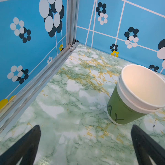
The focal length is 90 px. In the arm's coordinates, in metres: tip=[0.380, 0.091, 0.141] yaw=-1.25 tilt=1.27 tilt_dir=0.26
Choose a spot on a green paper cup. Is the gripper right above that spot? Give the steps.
Green paper cup: at (119, 108)
Going straight down, the gripper lands at: (71, 152)
Offset right in the image ≈ 0.083 m
Offset up in the image ≈ 0.061 m
Image right, in the arm's axes = (cos(yaw), sin(yaw)) = (cos(-1.25), sin(-1.25)) = (0.315, -0.949)
Image up, in the arm's axes = (-sin(yaw), cos(yaw)) = (0.949, 0.315)
Move = offset right · image right + offset up · image up = 0.083 · (0.315, -0.949) + 0.061 · (0.949, 0.315) = (0.084, -0.060) m
Goal = tip + move = (0.380, 0.091) + (0.084, -0.060) = (0.464, 0.031) m
Length of the move = √(0.084² + (-0.060)²) = 0.103 m
Lined up (within 0.02 m)? 0.103 ≥ 0.02, so no
